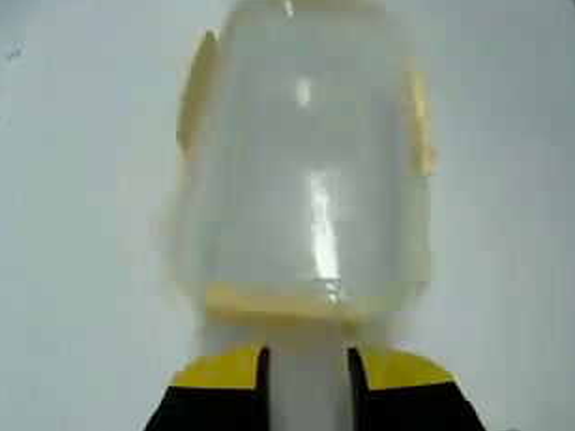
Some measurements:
- I'd like the distance from the camera to the spot at (332, 278). A rough figure will do.
- 21 cm.
- I'd like the distance from the camera to the spot at (102, 244). A rough figure will do.
- 23 cm.
- I'd like the distance from the camera to the spot at (51, 385). A rough figure will do.
- 20 cm.
- I'd like the distance from the camera to the spot at (75, 253). A rough figure will do.
- 23 cm.
- I'd like the distance from the camera to the spot at (564, 8). A rough figure will do.
- 29 cm.
